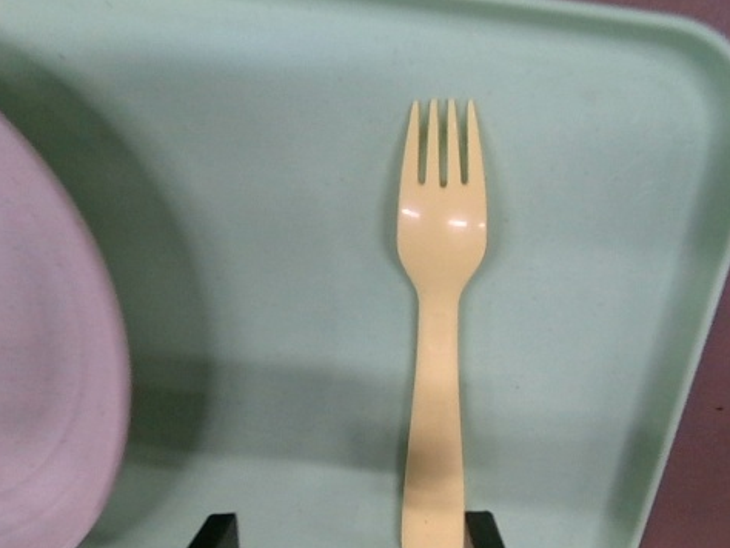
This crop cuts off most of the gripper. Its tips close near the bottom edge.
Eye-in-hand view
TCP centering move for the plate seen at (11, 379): 115 mm left, 36 mm up
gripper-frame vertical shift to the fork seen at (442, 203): 92 mm up
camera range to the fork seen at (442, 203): 168 mm
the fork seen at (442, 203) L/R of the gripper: Right
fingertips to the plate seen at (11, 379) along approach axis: 39 mm
